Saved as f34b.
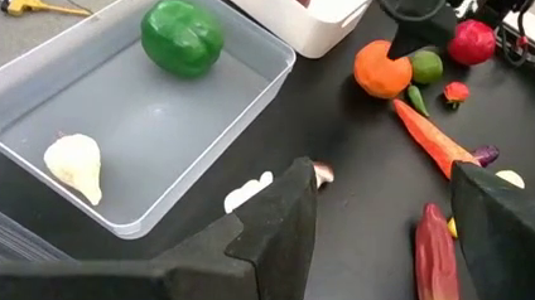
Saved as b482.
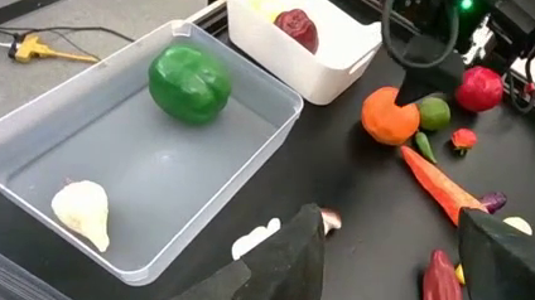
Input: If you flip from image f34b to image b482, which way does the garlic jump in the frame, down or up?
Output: down
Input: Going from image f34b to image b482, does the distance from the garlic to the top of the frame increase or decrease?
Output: increase
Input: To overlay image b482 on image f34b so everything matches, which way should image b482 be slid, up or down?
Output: up
